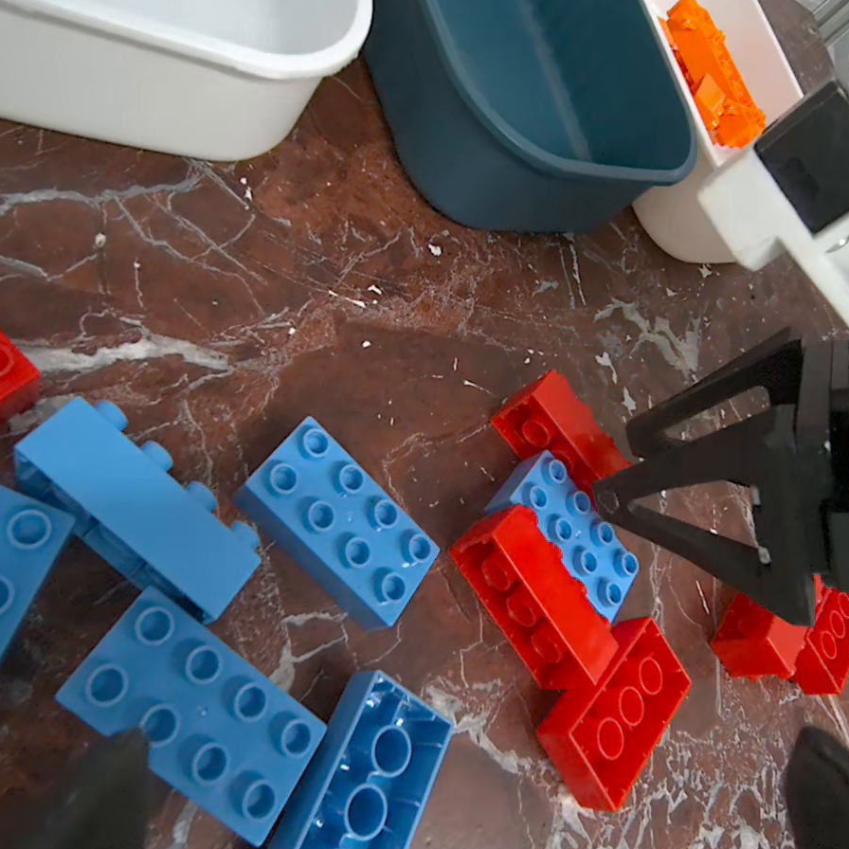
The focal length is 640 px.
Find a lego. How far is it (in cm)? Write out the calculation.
Location: (337, 518)
Edge pixels: (270, 455), (411, 597)
Apparent span = √((411 − 270)² + (597 − 455)²) = 200 px
Physical span ≈ 6.2 cm
Depth = focal length × physical span / apparent span = 640 × 6.2 / 200 = 19.8 cm
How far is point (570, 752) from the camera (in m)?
0.23
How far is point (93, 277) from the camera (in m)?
0.21
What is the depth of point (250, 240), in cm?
24.7
